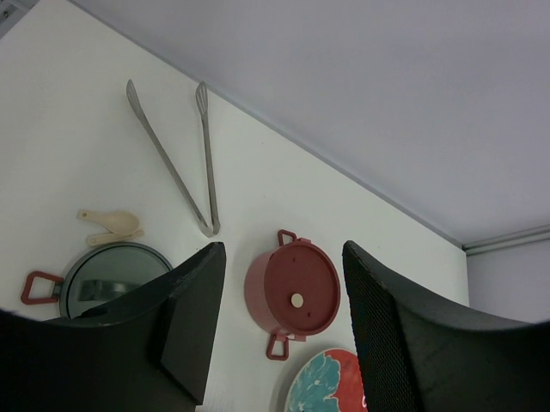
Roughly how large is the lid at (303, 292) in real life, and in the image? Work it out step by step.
Physical span ≈ 14.3 cm
Opposite edges: (287, 244), (317, 332)
Span in the image = √((317 − 287)² + (332 − 244)²) = 93 px
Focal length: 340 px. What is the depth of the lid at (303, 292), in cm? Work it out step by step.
Distance = focal length × physical span ÷ span in the image = 340 × 14.3 ÷ 93 = 52.3 cm
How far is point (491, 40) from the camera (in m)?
0.46
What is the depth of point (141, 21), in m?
0.54
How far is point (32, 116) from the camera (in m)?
0.45
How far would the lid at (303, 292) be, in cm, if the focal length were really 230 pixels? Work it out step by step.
Distance = focal length × physical span ÷ span in the image = 230 × 14.3 ÷ 93 = 35.4 cm
